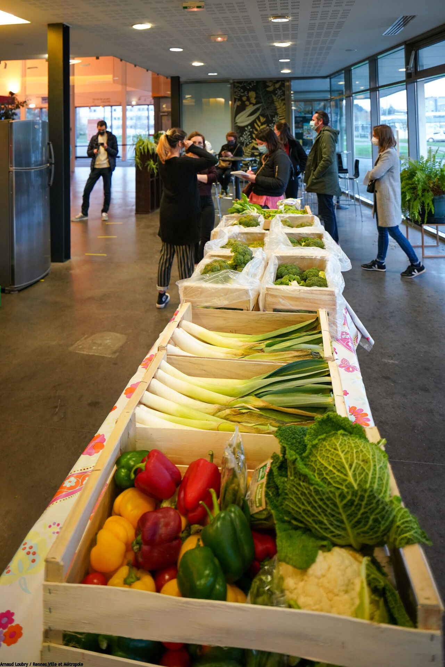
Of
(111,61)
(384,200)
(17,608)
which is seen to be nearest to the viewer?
(17,608)

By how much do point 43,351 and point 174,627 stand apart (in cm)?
348

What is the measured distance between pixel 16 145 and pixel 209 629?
543 centimetres

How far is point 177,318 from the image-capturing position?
2.11m

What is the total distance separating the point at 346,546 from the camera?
38.0 inches

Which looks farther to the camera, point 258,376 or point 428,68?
point 428,68

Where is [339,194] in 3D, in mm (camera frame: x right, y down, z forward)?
(1590, -1894, 7109)

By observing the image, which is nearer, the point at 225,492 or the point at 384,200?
the point at 225,492

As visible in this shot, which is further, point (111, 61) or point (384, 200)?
point (111, 61)

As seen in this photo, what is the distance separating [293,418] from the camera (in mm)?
1480

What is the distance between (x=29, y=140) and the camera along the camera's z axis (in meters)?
5.53

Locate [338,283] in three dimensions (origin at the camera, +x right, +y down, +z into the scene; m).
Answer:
(0.55, -0.24, 2.49)

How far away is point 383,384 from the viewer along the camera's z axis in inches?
136

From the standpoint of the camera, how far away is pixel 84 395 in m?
3.36

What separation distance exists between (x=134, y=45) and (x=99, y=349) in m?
6.70

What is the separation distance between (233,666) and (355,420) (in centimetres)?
86

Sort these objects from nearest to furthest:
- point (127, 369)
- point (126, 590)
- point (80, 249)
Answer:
1. point (126, 590)
2. point (127, 369)
3. point (80, 249)

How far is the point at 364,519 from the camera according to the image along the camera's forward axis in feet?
3.07

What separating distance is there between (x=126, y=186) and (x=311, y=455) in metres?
17.0

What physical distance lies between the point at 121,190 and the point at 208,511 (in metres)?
15.9

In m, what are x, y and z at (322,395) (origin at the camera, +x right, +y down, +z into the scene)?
(0.29, 0.18, 1.54)

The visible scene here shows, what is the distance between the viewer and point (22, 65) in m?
13.8

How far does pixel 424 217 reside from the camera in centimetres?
648
